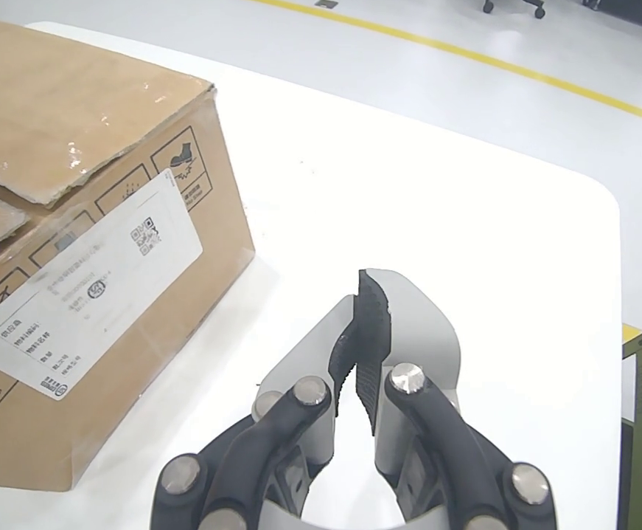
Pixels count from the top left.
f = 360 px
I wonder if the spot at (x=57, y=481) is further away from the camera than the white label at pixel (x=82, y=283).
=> yes
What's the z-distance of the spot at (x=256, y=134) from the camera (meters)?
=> The spot at (x=256, y=134) sits about 0.461 meters away.
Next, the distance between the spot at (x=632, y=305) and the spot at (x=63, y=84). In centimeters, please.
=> roughly 147.5 centimeters
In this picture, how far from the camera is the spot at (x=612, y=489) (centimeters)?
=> Estimated at 22.2 centimeters.
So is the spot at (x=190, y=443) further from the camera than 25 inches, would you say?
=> no
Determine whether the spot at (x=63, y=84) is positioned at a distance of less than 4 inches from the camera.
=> no
